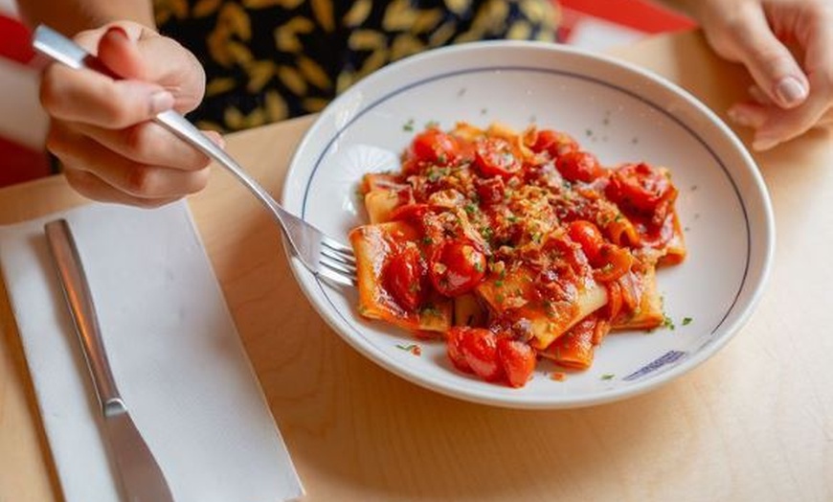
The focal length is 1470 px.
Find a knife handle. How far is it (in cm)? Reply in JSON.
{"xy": [83, 313], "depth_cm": 73.3}
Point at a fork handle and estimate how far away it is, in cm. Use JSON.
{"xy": [164, 119], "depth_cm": 67.5}
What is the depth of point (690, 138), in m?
0.808
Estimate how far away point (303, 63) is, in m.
0.936
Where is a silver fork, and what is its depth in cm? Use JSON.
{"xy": [294, 229], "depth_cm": 73.1}
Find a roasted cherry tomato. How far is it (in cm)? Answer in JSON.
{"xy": [641, 189], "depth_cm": 76.5}
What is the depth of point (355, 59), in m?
0.934
